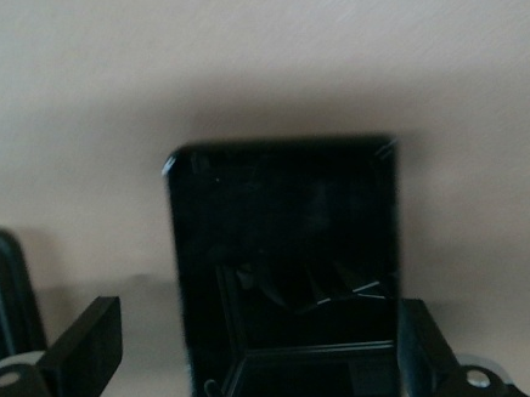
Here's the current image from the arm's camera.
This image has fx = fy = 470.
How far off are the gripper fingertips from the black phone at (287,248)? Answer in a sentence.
The separation between the fingertips and the black phone at (287,248) measures 0.035 m.

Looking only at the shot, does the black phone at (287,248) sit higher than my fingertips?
Yes.

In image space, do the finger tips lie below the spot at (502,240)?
Yes.

